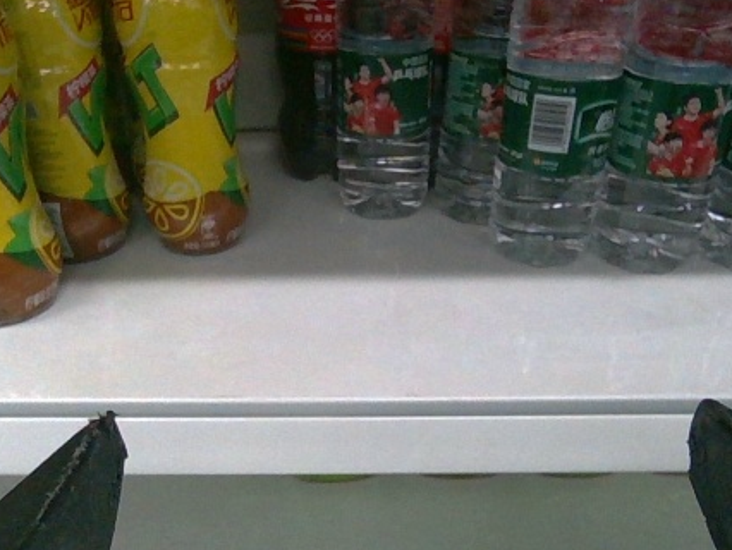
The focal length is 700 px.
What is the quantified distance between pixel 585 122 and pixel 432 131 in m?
0.127

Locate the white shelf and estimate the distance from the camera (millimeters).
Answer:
(292, 336), 364 millimeters

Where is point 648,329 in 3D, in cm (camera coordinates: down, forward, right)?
(2.9, 37.5, 15.1)

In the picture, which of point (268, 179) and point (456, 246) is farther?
point (268, 179)

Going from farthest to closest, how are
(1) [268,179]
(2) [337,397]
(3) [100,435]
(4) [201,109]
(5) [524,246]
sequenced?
(1) [268,179]
(5) [524,246]
(4) [201,109]
(2) [337,397]
(3) [100,435]

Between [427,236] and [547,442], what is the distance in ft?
0.604

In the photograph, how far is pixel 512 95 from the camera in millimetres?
395

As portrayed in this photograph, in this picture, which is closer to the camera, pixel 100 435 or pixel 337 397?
pixel 100 435

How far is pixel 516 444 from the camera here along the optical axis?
32.4 centimetres

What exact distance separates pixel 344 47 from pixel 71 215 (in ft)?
0.651

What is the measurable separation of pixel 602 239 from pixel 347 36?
203 mm

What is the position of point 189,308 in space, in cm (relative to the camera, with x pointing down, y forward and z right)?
(1.9, 38.4, -9.9)

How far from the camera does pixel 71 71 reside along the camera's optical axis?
37.0cm

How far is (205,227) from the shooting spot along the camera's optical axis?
0.423 meters

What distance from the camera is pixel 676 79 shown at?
0.368 m

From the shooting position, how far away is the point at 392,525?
1.853ft

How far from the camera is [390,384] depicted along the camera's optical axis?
33.2cm

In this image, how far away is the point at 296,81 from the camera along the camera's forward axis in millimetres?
508
